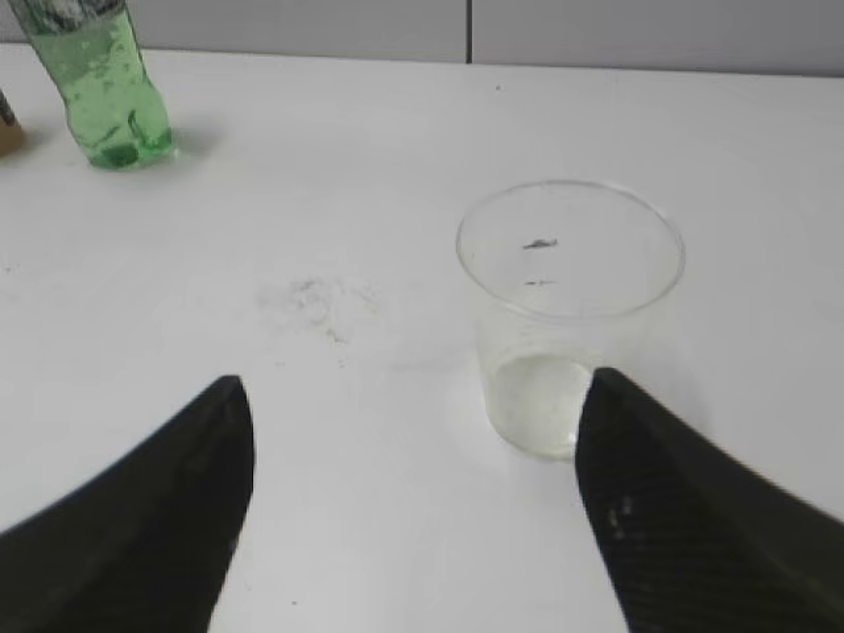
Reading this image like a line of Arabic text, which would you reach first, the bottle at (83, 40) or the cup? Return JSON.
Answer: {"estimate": "the cup"}
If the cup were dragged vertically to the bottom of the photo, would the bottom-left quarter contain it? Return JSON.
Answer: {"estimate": "no"}
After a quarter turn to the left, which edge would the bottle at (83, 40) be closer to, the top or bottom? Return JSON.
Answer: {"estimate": "bottom"}
